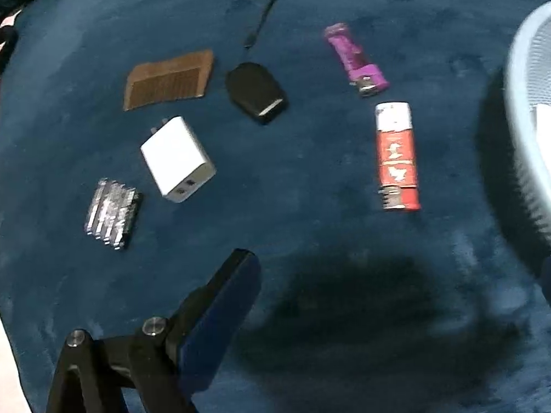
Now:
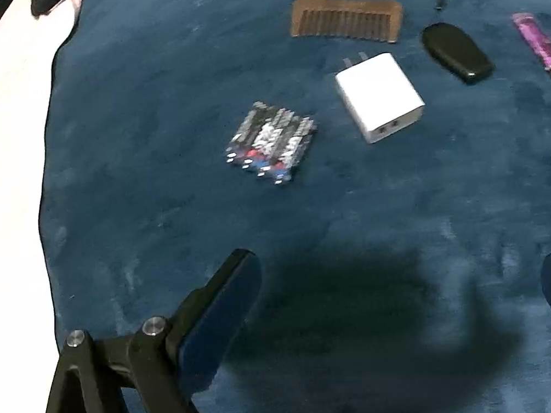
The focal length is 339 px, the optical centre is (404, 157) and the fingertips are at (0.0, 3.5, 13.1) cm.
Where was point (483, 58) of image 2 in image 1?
[278, 92]
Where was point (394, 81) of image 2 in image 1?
[183, 143]
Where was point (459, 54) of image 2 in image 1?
[252, 95]
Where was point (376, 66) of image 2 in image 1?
[168, 132]
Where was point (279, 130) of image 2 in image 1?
[114, 203]
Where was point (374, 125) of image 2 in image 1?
[167, 188]
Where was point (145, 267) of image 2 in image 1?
[57, 324]
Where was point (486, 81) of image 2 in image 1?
[282, 116]
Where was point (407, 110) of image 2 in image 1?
[193, 169]
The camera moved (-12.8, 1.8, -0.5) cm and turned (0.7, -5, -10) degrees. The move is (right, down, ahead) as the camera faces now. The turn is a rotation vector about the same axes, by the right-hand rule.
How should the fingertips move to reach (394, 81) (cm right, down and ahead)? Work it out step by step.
In image 1: (183, 143)
Lens distortion: too large to triangulate
Estimated depth ≈ 21.8 cm
Right of the camera = (x - centre x) × depth / focal length = (394 - 404) × 21.8 / 339 = -0.6 cm
Down from the camera = (y - centre y) × depth / focal length = (81 - 157) × 21.8 / 339 = -4.9 cm
Offset = (right, down, depth) - fingertips = (-0.6, -4.9, 21.8) - (0.0, 3.5, 13.1) = (-0.6, -8.4, 8.7) cm
If I closed now, would that point be between the fingertips? no
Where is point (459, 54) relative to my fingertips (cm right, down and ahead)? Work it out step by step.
In image 1: (252, 95)
Lens distortion: too large to triangulate
Estimated depth ≈ 25.3 cm
Right of the camera ≈ 4.3 cm
Down from the camera ≈ -8.0 cm
Offset = (right, down, depth) - fingertips = (4.3, -8.0, 25.3) - (0.0, 3.5, 13.1) = (4.3, -11.5, 12.2) cm
If I closed now, would that point be between the fingertips? no
